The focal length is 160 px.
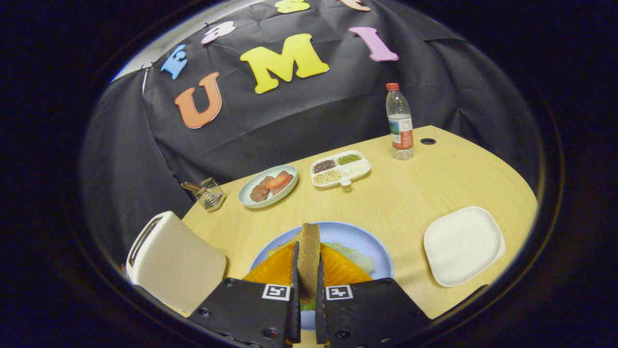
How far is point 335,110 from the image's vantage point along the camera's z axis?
0.633 meters

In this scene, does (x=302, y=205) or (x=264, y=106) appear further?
(x=264, y=106)

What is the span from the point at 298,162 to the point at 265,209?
0.276 meters

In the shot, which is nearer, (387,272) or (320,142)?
(387,272)

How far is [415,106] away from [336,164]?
60.7 cm

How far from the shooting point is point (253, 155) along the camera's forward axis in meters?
0.730

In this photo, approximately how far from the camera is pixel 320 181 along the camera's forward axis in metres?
0.397

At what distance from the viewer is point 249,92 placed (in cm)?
57.8

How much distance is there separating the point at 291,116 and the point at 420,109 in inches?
26.18

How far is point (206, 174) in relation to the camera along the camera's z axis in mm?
755

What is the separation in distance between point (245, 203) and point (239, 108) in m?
0.531

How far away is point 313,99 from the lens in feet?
1.999

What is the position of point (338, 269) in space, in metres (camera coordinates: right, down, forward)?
(0.018, 0.076, 0.092)

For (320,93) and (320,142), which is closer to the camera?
(320,93)

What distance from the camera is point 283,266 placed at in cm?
9.6

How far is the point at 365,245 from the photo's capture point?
0.195 metres

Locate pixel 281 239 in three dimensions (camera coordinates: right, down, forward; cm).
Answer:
(-5.5, 12.2, 24.5)
